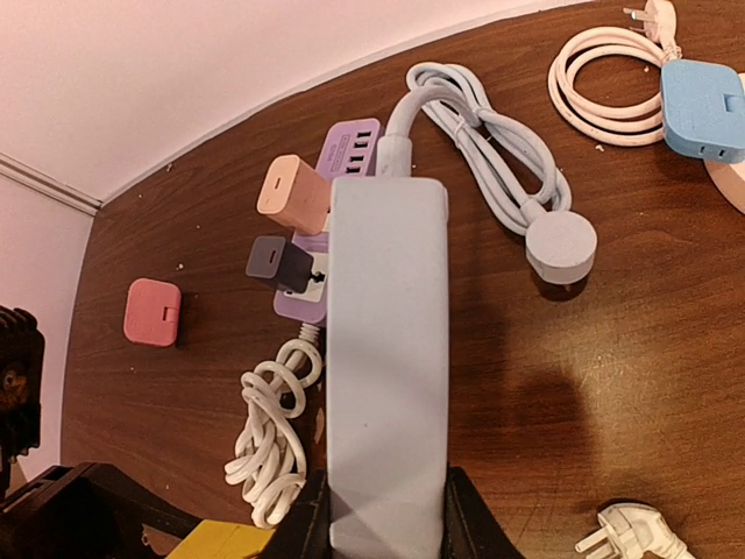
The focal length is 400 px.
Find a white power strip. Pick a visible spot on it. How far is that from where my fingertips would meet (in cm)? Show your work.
Where the fingertips would meet: at (384, 488), depth ~ 9.2 cm
White power strip: at (387, 348), depth ~ 8.4 cm
Forward = object depth - fingertip depth = 8.4 - 9.2 = -0.8 cm
Right of the fingertips ~ 0.0 cm
Down from the fingertips ~ -3.9 cm
Total distance = sqrt(forward**2 + right**2 + down**2) = sqrt((-0.8)**2 + 0.0**2 + (-3.9)**2) = 4.0 cm
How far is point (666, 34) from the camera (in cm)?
19.2
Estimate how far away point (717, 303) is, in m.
0.17
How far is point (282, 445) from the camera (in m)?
0.26
